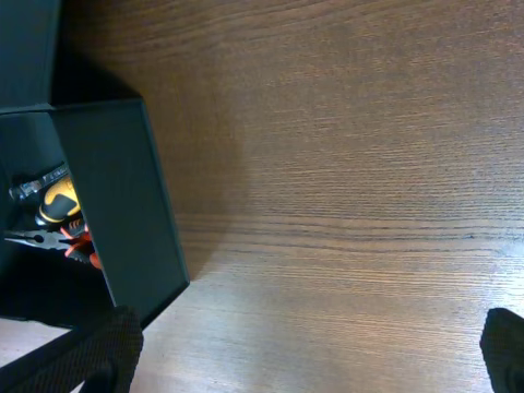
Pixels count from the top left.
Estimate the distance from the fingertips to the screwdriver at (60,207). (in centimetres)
32.7 centimeters
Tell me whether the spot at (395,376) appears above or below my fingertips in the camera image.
below
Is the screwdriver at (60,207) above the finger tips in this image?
yes
